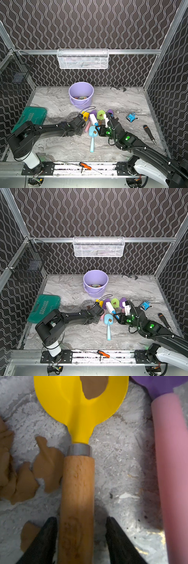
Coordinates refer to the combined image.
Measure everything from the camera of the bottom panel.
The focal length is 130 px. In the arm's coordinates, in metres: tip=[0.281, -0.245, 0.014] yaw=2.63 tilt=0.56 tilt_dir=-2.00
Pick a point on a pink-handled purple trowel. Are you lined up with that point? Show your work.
Pink-handled purple trowel: pixel (178, 465)
Going straight down, the gripper lands at: (83, 525)
Offset right in the image ≈ 0.059 m
Offset up in the image ≈ 0.042 m
Image right, in the arm's axes = (cos(yaw), sin(yaw)) = (cos(2.63), sin(2.63)) = (-0.872, 0.490)
Image up, in the arm's axes = (-sin(yaw), cos(yaw)) = (-0.490, -0.872)
Move = offset right · image right + offset up · image up = 0.059 · (-0.872, 0.490) + 0.042 · (-0.490, -0.872) = (-0.072, -0.008) m
Target = tip + move = (0.281, -0.245) + (-0.072, -0.008) = (0.209, -0.253) m
Length of the move = √((-0.072)² + (-0.008)²) = 0.072 m
Lined up (within 0.02 m)? 0.072 ≥ 0.02, so no
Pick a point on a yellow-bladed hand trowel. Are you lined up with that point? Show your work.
Yellow-bladed hand trowel: pixel (79, 399)
Going straight down, the gripper lands at: (83, 525)
Offset right in the image ≈ -0.003 m
Offset up in the image ≈ 0.093 m
Image right, in the arm's axes = (cos(yaw), sin(yaw)) = (cos(2.63), sin(2.63)) = (-0.872, 0.490)
Image up, in the arm's axes = (-sin(yaw), cos(yaw)) = (-0.490, -0.872)
Move = offset right · image right + offset up · image up = -0.003 · (-0.872, 0.490) + 0.093 · (-0.490, -0.872) = (-0.043, -0.083) m
Target = tip + move = (0.281, -0.245) + (-0.043, -0.083) = (0.238, -0.328) m
Length of the move = √((-0.043)² + (-0.083)²) = 0.093 m
Lined up (within 0.02 m)? 0.093 ≥ 0.02, so no
